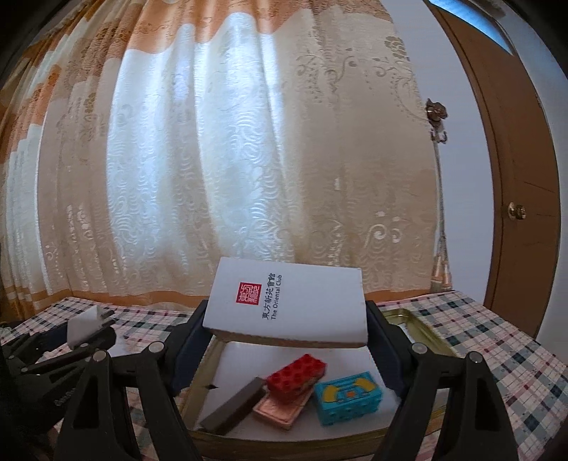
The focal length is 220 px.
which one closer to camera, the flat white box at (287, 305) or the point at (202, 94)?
The flat white box at (287, 305), by the look of it.

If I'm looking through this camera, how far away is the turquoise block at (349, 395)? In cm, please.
16.9 cm or so.

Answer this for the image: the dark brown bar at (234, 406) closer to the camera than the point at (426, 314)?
yes

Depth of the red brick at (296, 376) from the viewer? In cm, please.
That's 19.8 cm.

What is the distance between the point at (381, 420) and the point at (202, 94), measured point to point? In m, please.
It comes to 0.597 m.

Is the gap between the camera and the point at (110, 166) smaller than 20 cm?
no

